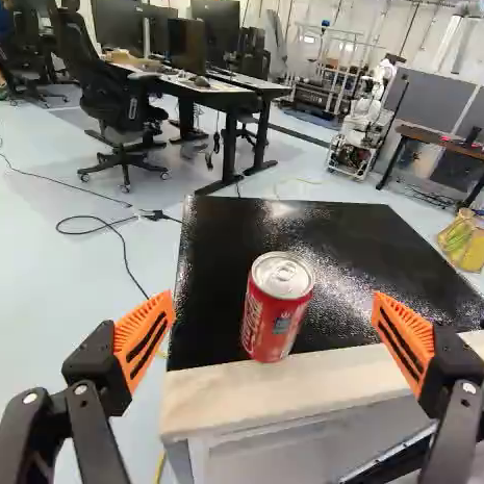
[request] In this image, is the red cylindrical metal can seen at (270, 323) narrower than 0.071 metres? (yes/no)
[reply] yes
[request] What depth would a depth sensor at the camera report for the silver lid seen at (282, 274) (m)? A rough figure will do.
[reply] 0.21 metres
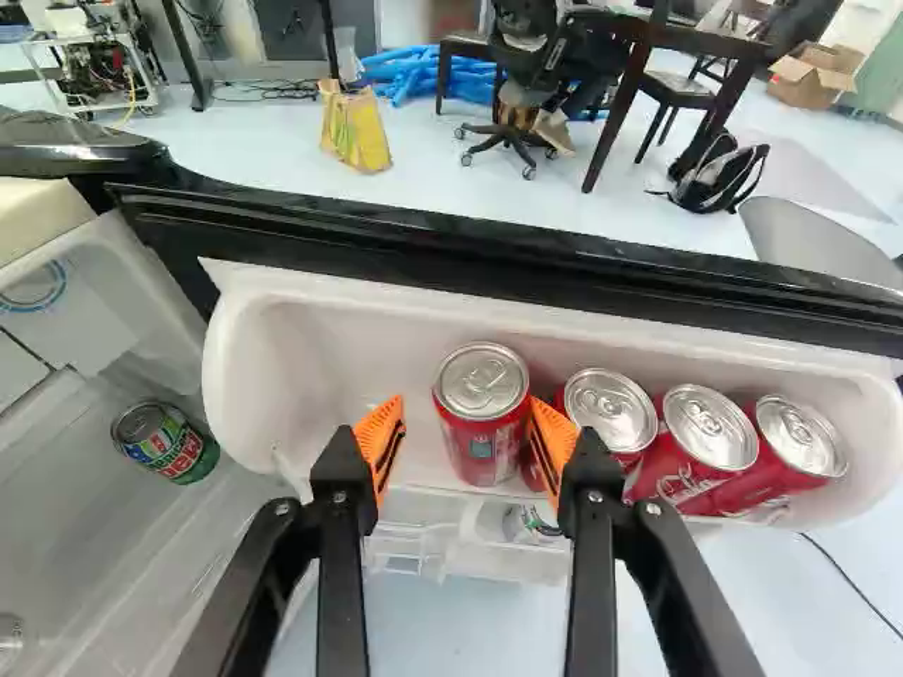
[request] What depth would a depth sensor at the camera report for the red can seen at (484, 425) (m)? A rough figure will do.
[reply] 0.18 metres
